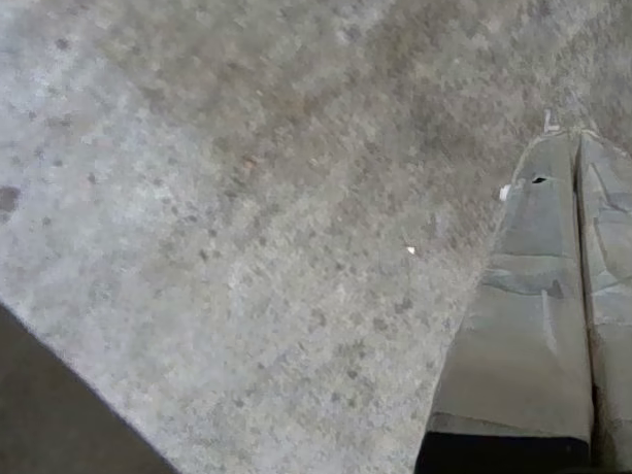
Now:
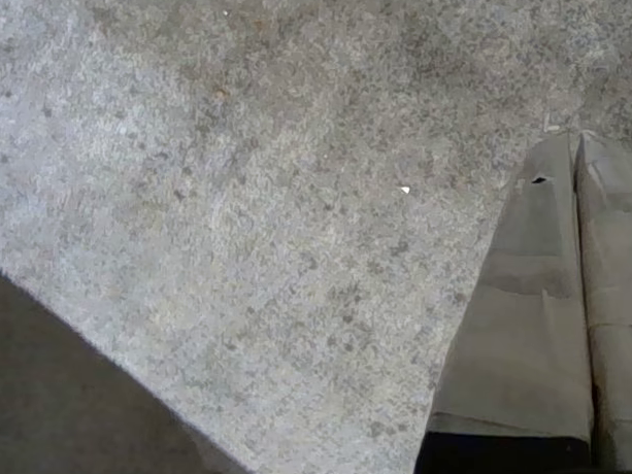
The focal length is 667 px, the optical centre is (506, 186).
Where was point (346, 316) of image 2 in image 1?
[351, 372]
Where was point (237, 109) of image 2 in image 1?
[263, 177]
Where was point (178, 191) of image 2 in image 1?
[203, 251]
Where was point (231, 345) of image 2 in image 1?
[239, 402]
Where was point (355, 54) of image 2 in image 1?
[370, 129]
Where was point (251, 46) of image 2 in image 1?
[279, 122]
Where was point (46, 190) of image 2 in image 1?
[82, 250]
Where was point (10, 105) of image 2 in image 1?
[60, 173]
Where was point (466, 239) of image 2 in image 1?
[464, 296]
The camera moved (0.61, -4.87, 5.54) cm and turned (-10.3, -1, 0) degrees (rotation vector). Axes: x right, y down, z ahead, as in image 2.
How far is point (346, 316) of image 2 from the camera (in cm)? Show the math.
Same point in image 1: (351, 372)
Lens distortion: small
With the camera's turn undone = (351, 372) rotated by (10.3, 1, 0) degrees = (368, 247)
Shift in y = 247 - 316 = -69 px
Pixels from centre = 247 - 186 = 61 px
Depth = (focal length · move down - pixels from centre · move ahead) / shift = (667 · (-4.87) - 61 · 5.54) / (-69) = (-3248.29 - 337.94) / (-69) = -3586.23 / (-69) = 52.0 cm
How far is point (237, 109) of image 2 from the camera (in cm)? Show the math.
Same point in image 1: (263, 177)
Lens distortion: small
With the camera's turn undone = (263, 177) rotated by (10.3, 1, 0) degrees = (272, 56)
Shift in y = 56 - 109 = -53 px
Pixels from centre = 56 - 186 = -130 px
Depth = (focal length · move down - pixels from centre · move ahead) / shift = (667 · (-4.87) - (-130) · 5.54) / (-53) = (-3248.29 - (-720.2)) / (-53) = -2528.09 / (-53) = 47.7 cm
